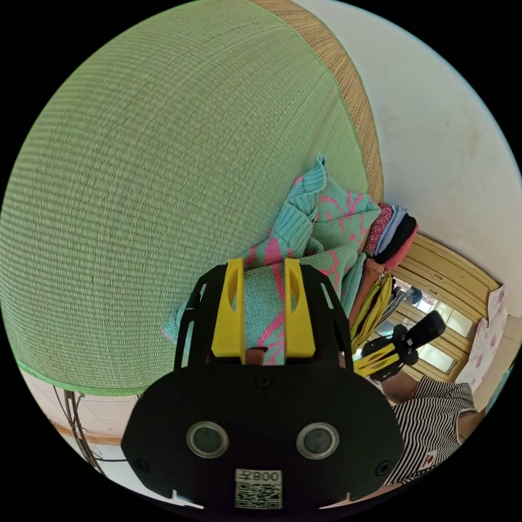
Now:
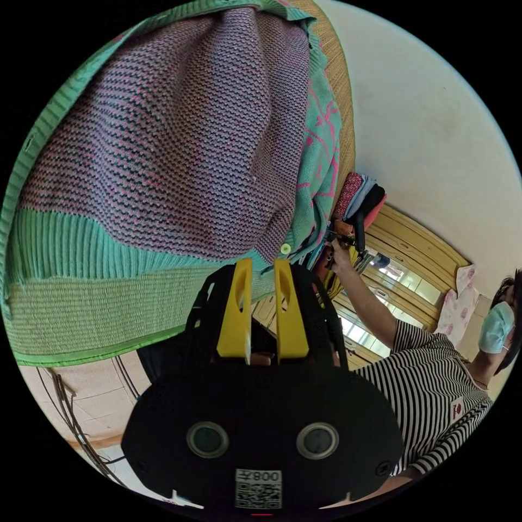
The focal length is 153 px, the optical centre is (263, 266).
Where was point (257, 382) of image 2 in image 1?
on the gripper
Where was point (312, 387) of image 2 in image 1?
on the gripper
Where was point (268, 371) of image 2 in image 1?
on the gripper
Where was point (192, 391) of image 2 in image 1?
on the gripper
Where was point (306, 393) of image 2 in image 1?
on the gripper
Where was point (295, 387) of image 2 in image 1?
on the gripper
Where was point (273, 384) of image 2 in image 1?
on the gripper
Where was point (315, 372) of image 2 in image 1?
on the gripper
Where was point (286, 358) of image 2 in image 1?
on the gripper
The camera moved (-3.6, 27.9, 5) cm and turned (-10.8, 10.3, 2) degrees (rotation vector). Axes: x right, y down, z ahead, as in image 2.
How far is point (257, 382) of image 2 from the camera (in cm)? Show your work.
Same point in image 1: it moves with the camera, so can't triangulate
Depth: about 4.7 cm
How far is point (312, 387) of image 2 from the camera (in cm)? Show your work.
Same point in image 1: it moves with the camera, so can't triangulate
Depth: about 4.4 cm
